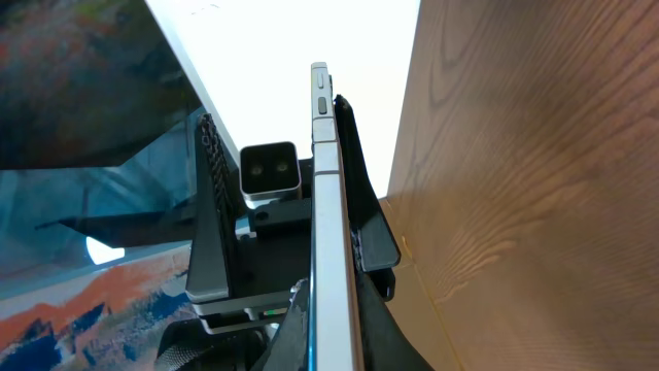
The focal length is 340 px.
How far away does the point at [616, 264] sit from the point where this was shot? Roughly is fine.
12 inches
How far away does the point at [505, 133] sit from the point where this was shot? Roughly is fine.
16 inches
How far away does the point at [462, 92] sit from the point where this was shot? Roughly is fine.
18 inches
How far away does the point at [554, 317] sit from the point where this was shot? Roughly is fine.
16 inches
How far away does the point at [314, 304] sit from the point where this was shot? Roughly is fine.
3 inches
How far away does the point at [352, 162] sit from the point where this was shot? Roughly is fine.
5 inches
